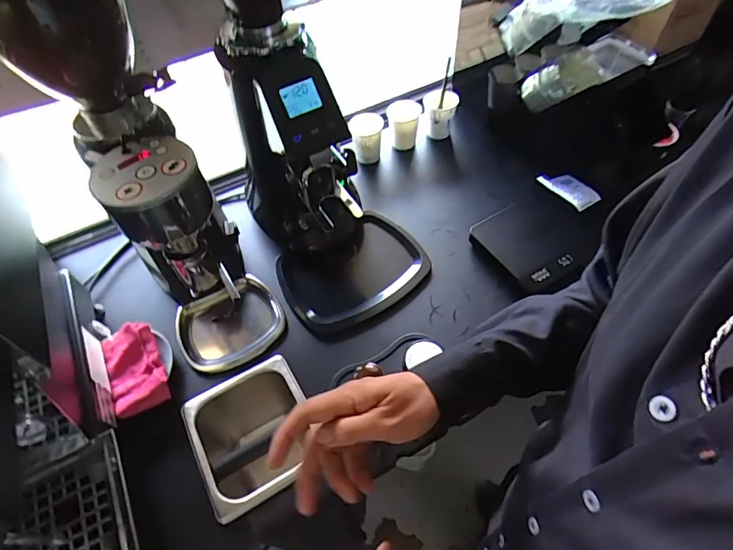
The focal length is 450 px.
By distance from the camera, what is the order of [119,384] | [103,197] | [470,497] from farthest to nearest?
[470,497]
[119,384]
[103,197]

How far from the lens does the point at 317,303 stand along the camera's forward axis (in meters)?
0.798

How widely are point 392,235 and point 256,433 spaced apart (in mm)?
413

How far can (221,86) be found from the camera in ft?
2.521

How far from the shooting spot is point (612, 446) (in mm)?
257

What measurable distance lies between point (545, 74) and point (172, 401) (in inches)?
31.69

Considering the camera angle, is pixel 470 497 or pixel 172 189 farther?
pixel 470 497

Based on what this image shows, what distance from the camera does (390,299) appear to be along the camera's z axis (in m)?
0.727

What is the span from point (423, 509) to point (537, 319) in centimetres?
114.4

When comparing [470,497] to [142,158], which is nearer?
[142,158]

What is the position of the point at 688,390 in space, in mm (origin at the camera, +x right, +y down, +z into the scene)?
(155, 56, 214)

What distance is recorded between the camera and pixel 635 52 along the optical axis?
85.1cm

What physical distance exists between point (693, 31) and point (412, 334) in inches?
39.09

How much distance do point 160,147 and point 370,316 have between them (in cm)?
38.2

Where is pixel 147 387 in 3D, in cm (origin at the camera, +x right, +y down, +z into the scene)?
(-30.6, 15.7, 62.3)

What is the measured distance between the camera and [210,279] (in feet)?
2.248

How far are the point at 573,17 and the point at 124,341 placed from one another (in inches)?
31.72

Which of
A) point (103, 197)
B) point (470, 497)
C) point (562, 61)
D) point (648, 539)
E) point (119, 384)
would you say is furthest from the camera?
point (470, 497)

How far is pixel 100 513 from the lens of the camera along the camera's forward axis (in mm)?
481

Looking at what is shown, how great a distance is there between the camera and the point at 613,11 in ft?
2.074

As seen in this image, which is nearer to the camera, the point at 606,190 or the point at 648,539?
the point at 648,539

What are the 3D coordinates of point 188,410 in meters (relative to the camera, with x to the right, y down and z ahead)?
(-0.252, 0.192, 0.633)

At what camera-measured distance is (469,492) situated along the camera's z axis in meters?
1.375
